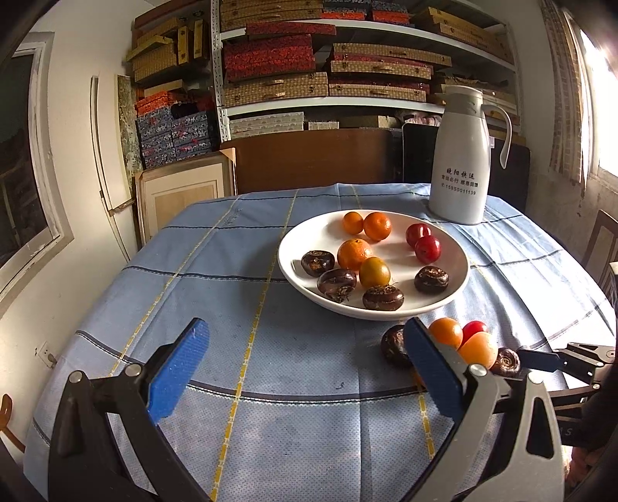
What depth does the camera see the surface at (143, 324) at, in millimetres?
About 245 mm
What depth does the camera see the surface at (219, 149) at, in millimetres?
About 1192 mm
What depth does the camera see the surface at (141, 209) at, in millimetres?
About 1153 mm
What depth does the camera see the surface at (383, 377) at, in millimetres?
About 182 mm
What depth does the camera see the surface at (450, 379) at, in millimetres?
About 64 mm
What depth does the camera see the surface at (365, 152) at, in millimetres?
About 1119 mm
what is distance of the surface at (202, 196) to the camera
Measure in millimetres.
About 1150 mm
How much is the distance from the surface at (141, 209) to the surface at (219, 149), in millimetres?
About 590 mm
